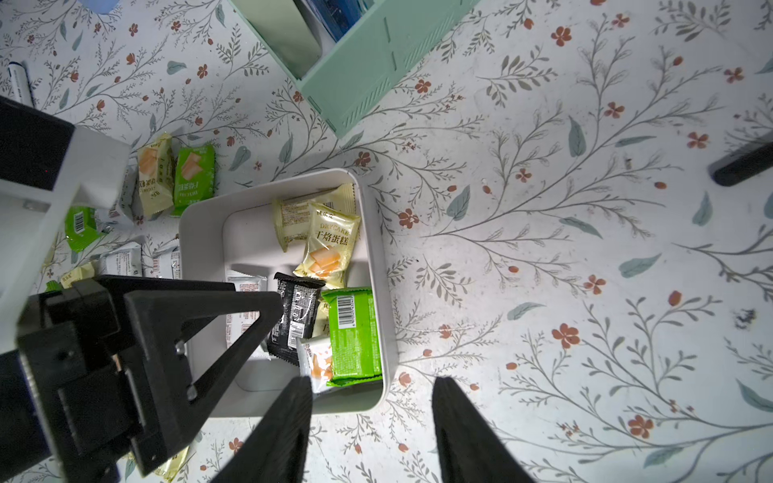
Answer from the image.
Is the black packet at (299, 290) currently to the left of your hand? yes
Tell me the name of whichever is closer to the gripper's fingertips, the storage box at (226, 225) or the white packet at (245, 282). the white packet
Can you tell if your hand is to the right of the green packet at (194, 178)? yes
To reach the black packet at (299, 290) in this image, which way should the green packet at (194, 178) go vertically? down
